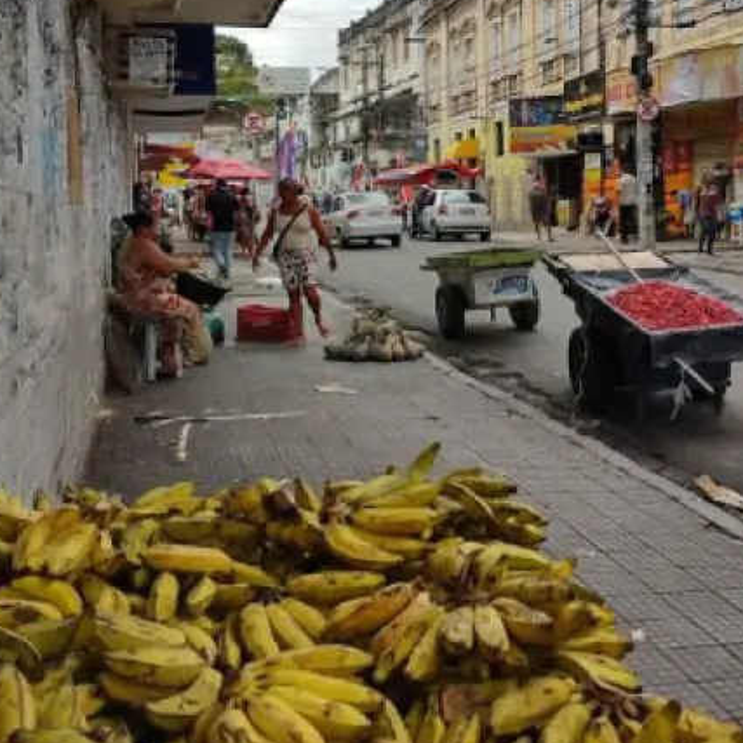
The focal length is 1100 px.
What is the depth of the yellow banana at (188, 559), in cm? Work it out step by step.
Opposite edges: (141, 555), (235, 565)
True size ≈ 21.7 cm
Size in pixels = √((235 − 141)² + (565 − 555)²) = 95 px
Depth = focal length × true size ÷ size in pixels = 1100 × 21.7 ÷ 95 = 251.3 cm
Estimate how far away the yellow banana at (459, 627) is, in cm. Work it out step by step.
Opposite edges: (458, 607), (458, 654)
True size ≈ 9.7 cm
Size in pixels = 654 − 607 = 47 px
Depth = focal length × true size ÷ size in pixels = 1100 × 9.7 ÷ 47 = 227.0 cm
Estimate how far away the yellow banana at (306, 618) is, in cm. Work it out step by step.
Opposite edges: (282, 598), (320, 637)
True size ≈ 12.2 cm
Size in pixels = √((320 − 282)² + (637 − 598)²) = 54 px
Depth = focal length × true size ÷ size in pixels = 1100 × 12.2 ÷ 54 = 248.5 cm
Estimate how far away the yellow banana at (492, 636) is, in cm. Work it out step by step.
Opposite edges: (483, 605), (499, 660)
True size ≈ 11.8 cm
Size in pixels = √((499 − 483)² + (660 − 605)²) = 57 px
Depth = focal length × true size ÷ size in pixels = 1100 × 11.8 ÷ 57 = 227.7 cm
